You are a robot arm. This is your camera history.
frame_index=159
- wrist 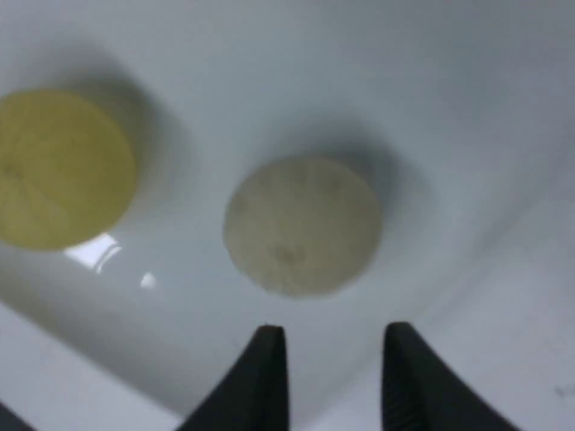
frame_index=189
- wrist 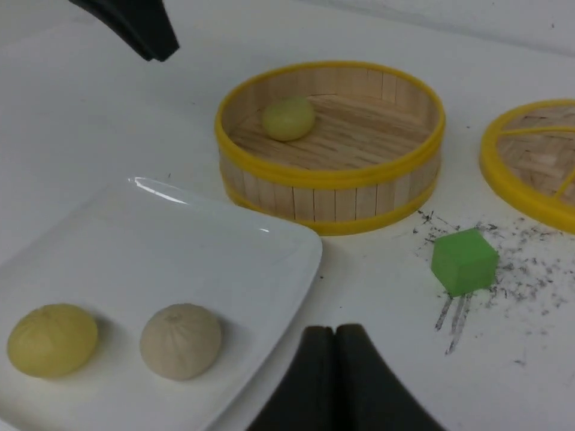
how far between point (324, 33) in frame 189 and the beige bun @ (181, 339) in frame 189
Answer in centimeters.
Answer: Roughly 63.3 cm.
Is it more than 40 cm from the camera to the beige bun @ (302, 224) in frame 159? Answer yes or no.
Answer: No
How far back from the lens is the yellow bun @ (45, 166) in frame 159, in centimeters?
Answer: Depth: 19.3 cm.
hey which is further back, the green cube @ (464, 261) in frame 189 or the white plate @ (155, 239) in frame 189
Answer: The white plate, I'd say.
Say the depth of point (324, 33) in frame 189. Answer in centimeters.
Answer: About 85.7 cm from the camera.
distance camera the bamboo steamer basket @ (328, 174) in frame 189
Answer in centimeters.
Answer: About 44.2 cm.
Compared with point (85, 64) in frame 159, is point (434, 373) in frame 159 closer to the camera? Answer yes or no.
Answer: Yes
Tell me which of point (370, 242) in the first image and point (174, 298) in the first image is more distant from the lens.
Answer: Point (174, 298) in the first image, it's more distant.
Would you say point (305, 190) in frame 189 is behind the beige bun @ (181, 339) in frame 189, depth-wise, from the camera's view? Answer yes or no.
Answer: Yes
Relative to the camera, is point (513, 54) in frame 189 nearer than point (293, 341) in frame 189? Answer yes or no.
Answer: No
